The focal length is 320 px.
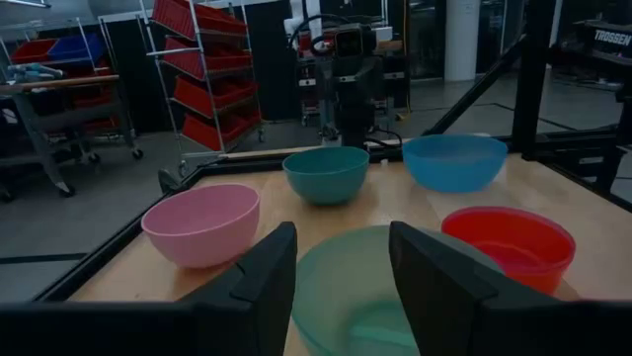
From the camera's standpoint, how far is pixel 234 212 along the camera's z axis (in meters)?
0.484

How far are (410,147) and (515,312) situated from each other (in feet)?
1.934

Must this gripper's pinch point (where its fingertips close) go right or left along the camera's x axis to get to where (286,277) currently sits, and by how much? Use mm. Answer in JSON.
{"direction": "left", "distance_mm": 18}

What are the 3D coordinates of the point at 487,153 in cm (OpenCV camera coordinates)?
(30.2, -4.9, 56.9)

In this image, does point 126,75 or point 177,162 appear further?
point 126,75

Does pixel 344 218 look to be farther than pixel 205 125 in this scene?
No

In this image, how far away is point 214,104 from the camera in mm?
2879

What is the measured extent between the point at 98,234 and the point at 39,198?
4.461 ft

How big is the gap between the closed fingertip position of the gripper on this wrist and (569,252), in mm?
316

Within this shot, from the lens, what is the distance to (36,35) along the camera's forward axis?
4.304 m

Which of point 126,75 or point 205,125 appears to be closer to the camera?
point 205,125

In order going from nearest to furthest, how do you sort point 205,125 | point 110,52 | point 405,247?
point 405,247, point 205,125, point 110,52

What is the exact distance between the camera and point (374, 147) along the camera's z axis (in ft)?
2.532

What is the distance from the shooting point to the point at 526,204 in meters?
0.478

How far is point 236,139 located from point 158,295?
9.712ft

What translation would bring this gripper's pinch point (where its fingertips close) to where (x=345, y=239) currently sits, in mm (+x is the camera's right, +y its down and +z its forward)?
(16, 38, 203)

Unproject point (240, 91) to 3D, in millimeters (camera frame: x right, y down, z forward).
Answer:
(-804, -924, 3293)

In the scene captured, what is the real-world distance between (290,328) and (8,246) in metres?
2.727

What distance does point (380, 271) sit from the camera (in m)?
0.316

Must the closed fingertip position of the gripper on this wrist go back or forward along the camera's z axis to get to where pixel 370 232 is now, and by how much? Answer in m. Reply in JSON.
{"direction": "forward", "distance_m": 0.213}

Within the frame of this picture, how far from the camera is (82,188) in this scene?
3.015m

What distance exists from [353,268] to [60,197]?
137.12 inches

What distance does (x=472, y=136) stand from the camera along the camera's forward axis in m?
0.597

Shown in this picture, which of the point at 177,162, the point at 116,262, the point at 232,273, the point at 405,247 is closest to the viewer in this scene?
the point at 232,273

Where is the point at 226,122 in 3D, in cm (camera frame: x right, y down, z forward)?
(-90.5, -58.1, 315.0)

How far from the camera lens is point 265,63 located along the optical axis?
12.312 ft

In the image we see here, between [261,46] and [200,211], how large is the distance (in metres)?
3.618
